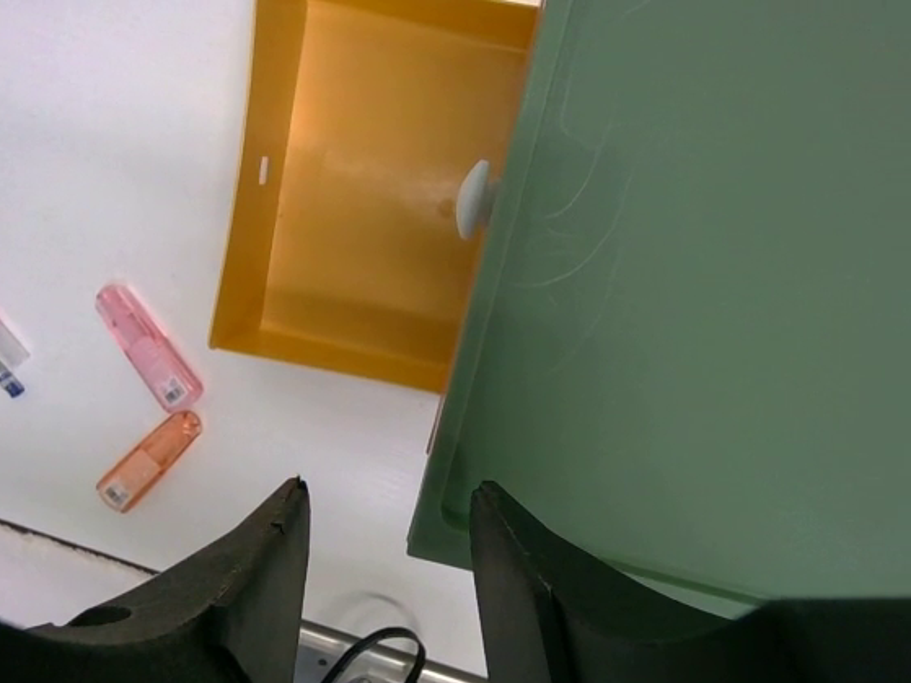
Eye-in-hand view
The longest measurement of the pink marker located at (149, 349) is around three inches.
The green tray located at (680, 382) sits six inches from the camera.
Measured across, the pink marker located at (149, 349) comes to one inch.
The segment joining the green tray located at (680, 382) and the pink marker located at (149, 349) has a length of thirteen inches.
From the viewpoint of this photo, the pink marker located at (149, 349) is fifteen inches away.
